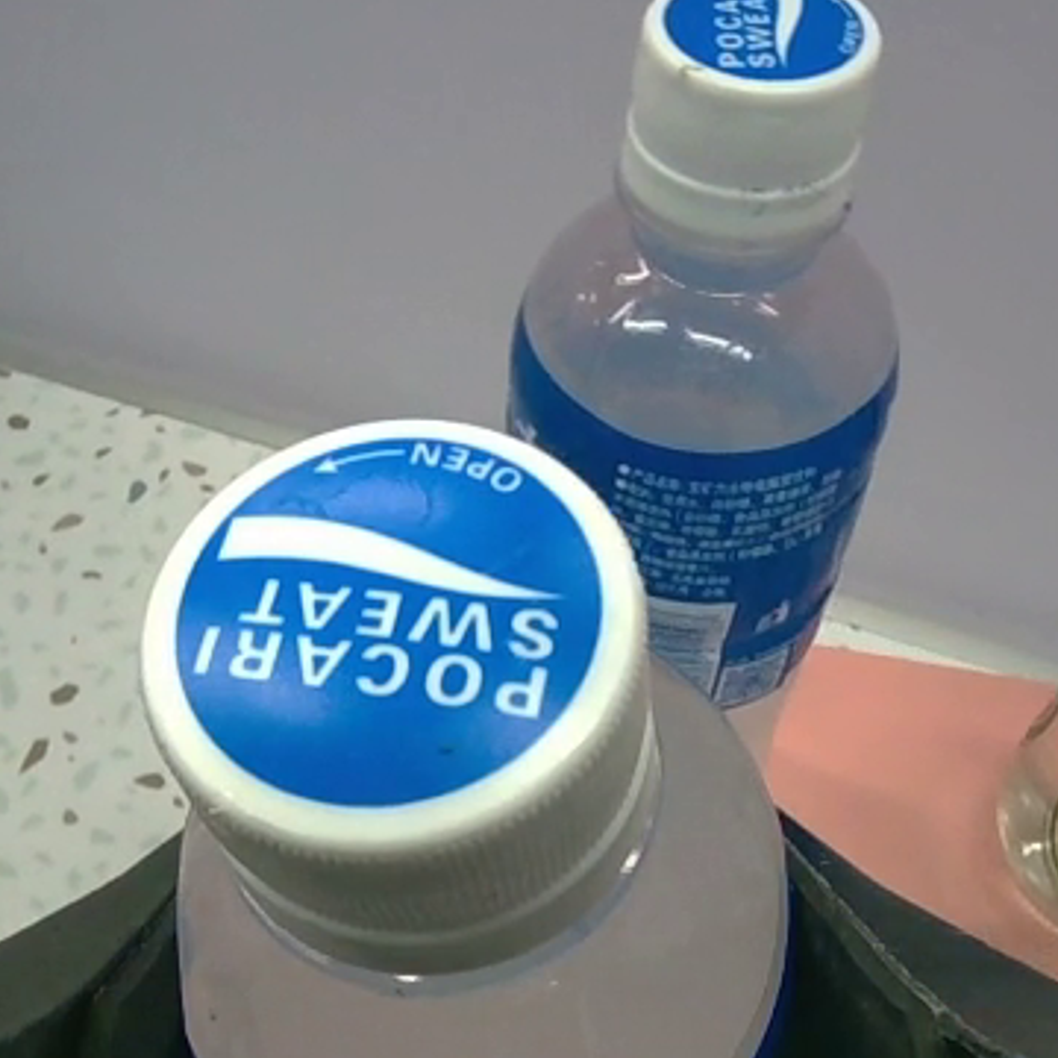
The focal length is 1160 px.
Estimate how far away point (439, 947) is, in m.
0.075
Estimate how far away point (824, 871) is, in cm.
11.1
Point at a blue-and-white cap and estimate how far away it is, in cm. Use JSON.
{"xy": [395, 627], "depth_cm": 6.5}
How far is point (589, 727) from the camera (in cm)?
6.3
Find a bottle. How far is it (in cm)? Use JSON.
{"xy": [486, 897], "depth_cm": 6.9}
